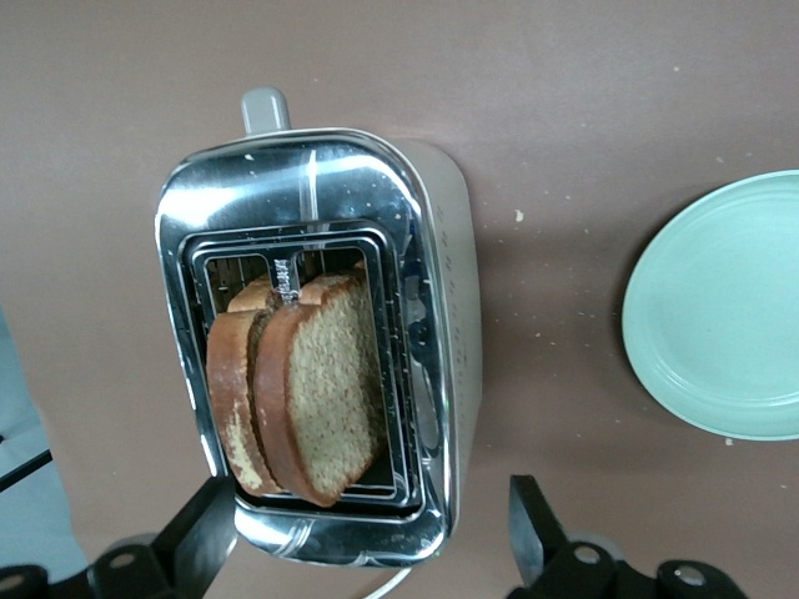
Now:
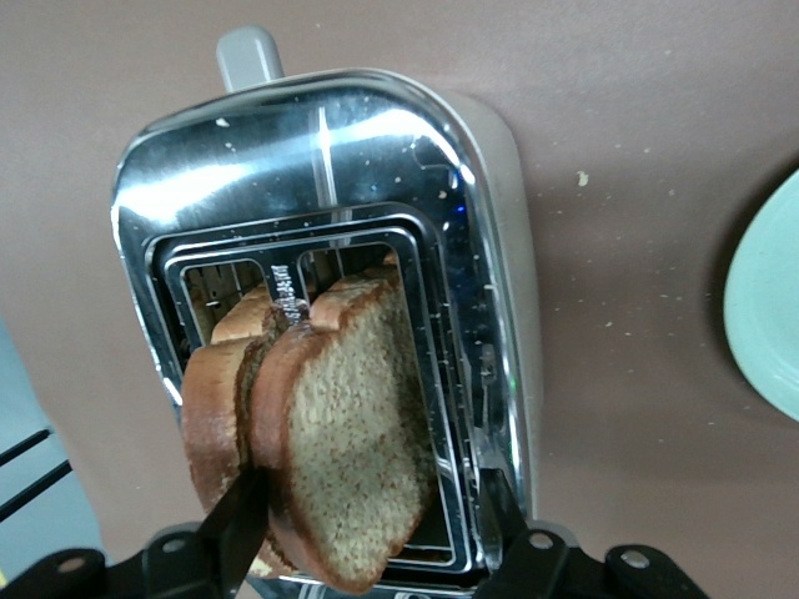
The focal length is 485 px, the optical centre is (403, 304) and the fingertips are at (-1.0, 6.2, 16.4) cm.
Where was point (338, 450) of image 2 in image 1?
[317, 392]
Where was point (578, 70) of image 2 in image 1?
[517, 132]
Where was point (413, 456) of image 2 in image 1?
[367, 413]
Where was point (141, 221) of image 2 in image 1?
[179, 222]
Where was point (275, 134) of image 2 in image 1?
[286, 167]
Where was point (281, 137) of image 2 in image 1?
[290, 170]
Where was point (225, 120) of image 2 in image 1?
[251, 156]
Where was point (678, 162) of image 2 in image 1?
[591, 208]
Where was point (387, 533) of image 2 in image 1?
[345, 466]
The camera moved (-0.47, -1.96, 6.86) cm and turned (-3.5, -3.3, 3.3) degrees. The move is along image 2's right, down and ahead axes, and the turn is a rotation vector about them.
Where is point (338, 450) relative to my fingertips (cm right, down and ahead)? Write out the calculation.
In image 1: (317, 392)
Lens distortion: small
Without the rotation = (317, 392) rotated by (3.5, 3.3, -3.3) degrees = (350, 365)
Shift in y = 365 - 450 = -85 px
Pixels from centre = 365 - 304 = 61 px
Depth = (focal length * move down - pixels from centre * move ahead) / shift = (485 * (-1.96) - 61 * 6.86) / (-85) = (-950.6 - 418.46) / (-85) = -1369.06 / (-85) = 16.1 cm
Right of the camera = (x - centre x) * depth / focal length = (338 - 403) * 16.1 / 485 = -2.2 cm
Down from the camera = (y - centre y) * depth / focal length = (450 - 304) * 16.1 / 485 = 4.8 cm
Offset = (right, down, depth) - fingertips = (-2.2, 4.8, 16.1) - (-1.0, 6.2, 16.4) = (-1.2, -1.4, -0.3) cm
Between the fingers? maybe
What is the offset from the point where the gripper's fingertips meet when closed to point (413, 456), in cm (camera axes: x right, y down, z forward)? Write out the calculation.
In image 1: (367, 413)
Lens distortion: small
Without the rotation = (367, 413) rotated by (3.5, 3.3, -3.3) degrees = (401, 383)
Shift in y = 383 - 456 = -73 px
Pixels from centre = 383 - 304 = 79 px
Depth = (focal length * move down - pixels from centre * move ahead) / shift = (485 * (-1.96) - 79 * 6.86) / (-73) = (-950.6 - 541.94) / (-73) = -1492.54 / (-73) = 20.4 cm
Right of the camera = (x - centre x) * depth / focal length = (413 - 403) * 20.4 / 485 = 0.4 cm
Down from the camera = (y - centre y) * depth / focal length = (456 - 304) * 20.4 / 485 = 6.4 cm
Offset = (right, down, depth) - fingertips = (0.4, 6.4, 20.4) - (-1.0, 6.2, 16.4) = (1.4, 0.2, 4.0) cm
Between the fingers? no
